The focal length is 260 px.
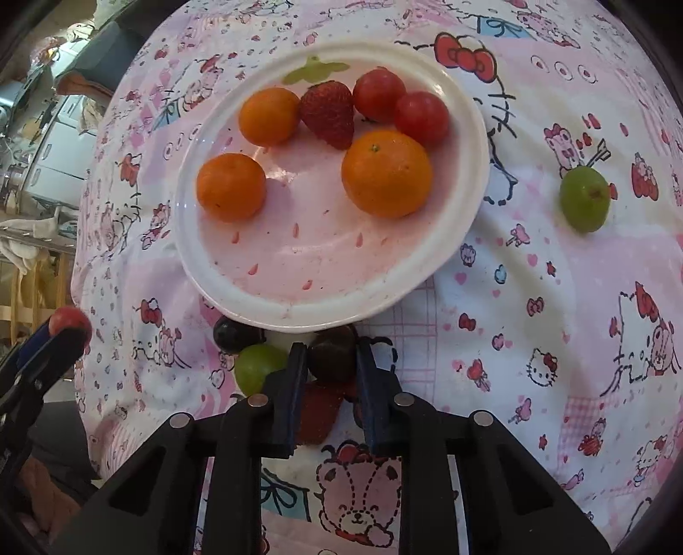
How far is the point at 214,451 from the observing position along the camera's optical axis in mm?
62

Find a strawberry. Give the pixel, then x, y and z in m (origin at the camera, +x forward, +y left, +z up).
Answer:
(318, 412), at (0.111, 0.006, -0.059)

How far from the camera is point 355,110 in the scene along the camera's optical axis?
0.140 metres

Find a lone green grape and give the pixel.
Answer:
(584, 199)

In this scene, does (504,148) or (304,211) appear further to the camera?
(304,211)

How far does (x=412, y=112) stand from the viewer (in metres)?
0.102

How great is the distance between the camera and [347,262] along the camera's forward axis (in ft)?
0.444

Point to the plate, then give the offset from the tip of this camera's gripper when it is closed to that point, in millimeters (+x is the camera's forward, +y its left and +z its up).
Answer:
(461, 128), offset (-28, -63, 113)

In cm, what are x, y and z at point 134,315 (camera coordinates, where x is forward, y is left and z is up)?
(17.8, 16.7, -2.7)

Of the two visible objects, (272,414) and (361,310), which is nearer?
(272,414)

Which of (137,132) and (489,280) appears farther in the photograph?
(137,132)

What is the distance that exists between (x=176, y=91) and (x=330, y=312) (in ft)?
1.062

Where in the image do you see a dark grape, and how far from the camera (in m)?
[332,357], 0.113 m

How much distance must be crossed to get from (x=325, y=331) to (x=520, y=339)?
9.3cm

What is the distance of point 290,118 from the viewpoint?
0.137 metres

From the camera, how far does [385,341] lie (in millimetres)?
122

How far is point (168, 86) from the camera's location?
21.5 centimetres

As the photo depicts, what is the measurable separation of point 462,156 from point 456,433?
115 mm

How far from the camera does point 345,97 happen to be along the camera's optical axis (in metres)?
0.126

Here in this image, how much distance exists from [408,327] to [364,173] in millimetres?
72

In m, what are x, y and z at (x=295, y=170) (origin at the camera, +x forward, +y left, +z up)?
(0.157, 0.023, 0.073)
